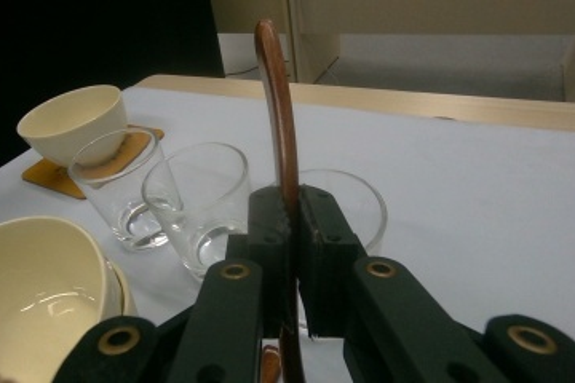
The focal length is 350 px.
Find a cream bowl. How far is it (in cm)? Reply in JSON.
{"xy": [77, 115], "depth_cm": 45.7}
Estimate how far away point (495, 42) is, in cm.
202.0
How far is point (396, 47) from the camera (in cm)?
222.0
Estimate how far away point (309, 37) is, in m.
1.841
